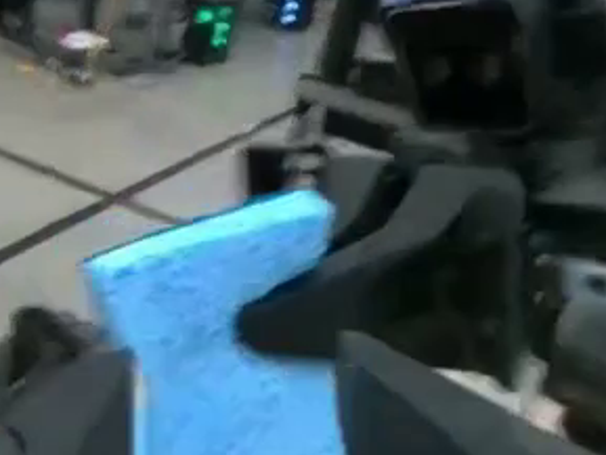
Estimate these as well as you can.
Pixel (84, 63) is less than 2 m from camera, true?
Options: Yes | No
No
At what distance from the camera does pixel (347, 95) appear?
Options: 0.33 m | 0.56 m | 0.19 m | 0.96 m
0.96 m
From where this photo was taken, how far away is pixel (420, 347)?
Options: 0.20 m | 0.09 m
0.20 m
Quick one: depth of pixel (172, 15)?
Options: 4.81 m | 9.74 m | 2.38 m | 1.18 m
4.81 m
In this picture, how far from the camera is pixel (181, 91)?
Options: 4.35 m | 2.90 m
4.35 m
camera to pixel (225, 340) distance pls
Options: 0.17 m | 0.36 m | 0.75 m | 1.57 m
0.17 m
